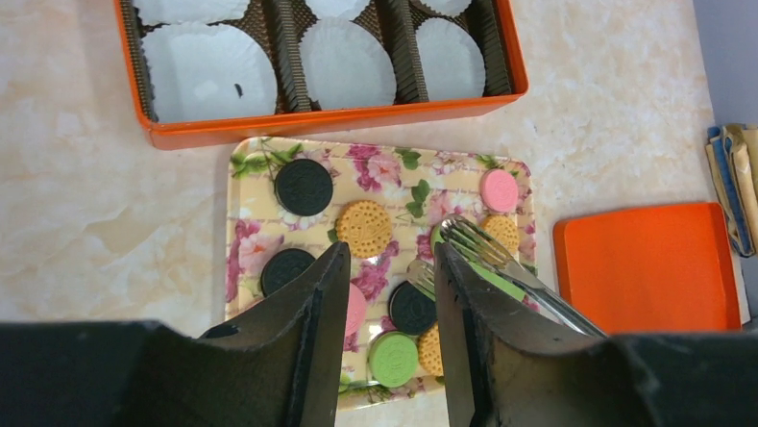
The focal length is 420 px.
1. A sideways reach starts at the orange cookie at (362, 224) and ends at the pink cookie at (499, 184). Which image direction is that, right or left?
Right
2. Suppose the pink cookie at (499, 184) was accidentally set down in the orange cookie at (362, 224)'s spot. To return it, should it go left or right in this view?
Right
